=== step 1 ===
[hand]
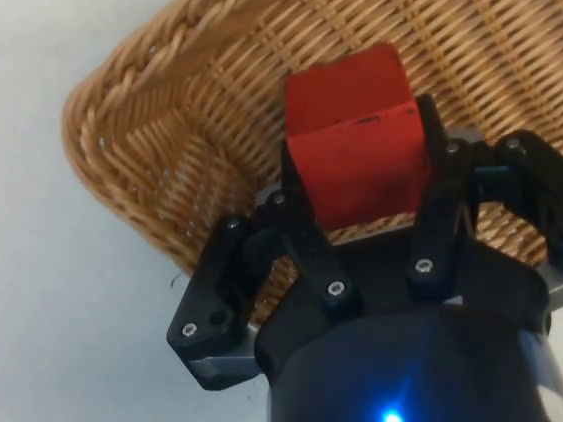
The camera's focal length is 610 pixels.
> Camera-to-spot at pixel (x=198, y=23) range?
approximately 19.9 cm
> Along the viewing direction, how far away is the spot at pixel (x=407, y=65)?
approximately 25.8 cm
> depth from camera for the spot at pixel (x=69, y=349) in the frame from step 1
approximately 40.2 cm
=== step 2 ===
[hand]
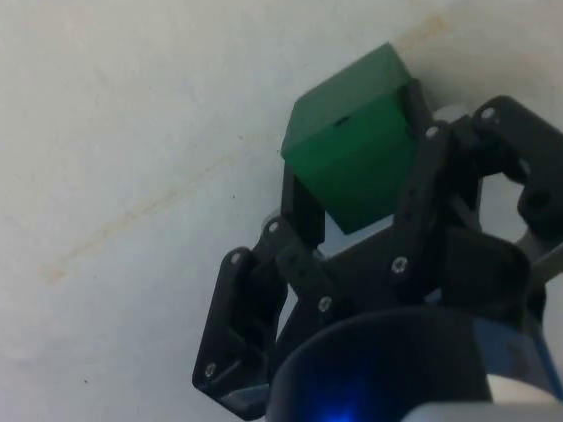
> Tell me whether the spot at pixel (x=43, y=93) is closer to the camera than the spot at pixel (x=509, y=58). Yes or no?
no
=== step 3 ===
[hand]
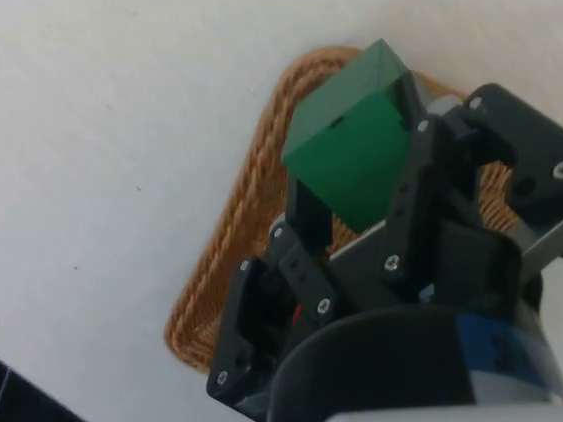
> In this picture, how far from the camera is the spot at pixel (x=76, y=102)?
approximately 43.7 cm
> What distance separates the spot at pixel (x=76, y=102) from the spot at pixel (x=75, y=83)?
approximately 1.5 cm
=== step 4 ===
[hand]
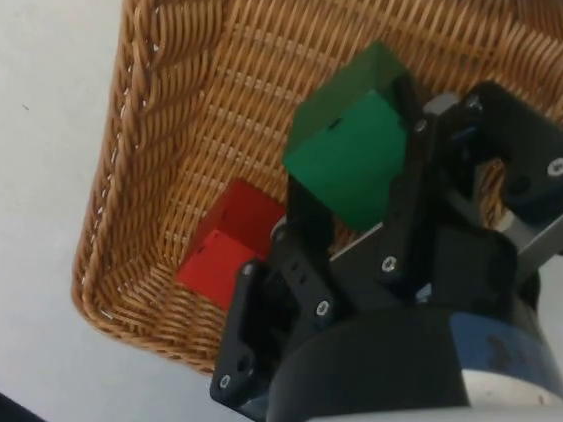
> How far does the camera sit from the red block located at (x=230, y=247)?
approximately 31.3 cm
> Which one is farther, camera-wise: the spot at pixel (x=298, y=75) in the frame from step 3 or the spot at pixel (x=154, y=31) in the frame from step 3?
the spot at pixel (x=154, y=31) in the frame from step 3
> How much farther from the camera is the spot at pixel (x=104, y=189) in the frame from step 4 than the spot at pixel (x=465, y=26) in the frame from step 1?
6.7 cm
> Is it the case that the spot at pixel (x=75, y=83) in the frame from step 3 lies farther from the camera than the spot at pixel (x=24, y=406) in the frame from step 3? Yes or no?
no
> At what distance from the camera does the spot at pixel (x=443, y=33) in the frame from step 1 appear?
approximately 24.8 cm
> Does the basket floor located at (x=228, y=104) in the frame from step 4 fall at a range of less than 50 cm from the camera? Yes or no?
yes
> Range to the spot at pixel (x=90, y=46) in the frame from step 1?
approximately 27.0 cm
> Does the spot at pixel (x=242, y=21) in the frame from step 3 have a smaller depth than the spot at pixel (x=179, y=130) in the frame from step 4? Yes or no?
no
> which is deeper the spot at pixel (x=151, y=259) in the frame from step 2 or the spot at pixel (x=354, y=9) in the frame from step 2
the spot at pixel (x=151, y=259) in the frame from step 2
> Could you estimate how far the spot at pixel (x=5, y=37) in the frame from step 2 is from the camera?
approximately 29.4 cm
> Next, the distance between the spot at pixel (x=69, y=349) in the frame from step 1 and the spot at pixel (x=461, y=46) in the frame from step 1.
approximately 30.6 cm
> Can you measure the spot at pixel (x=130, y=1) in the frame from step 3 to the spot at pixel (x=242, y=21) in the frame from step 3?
approximately 7.2 cm
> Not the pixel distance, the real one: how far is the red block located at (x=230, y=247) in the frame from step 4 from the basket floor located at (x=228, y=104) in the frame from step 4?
approximately 7.6 cm
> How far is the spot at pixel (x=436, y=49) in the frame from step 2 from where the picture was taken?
approximately 25.7 cm
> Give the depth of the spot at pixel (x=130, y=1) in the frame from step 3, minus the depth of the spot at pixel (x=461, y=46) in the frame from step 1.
13.7 cm
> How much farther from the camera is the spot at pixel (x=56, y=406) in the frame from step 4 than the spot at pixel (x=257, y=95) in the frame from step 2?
27.1 cm
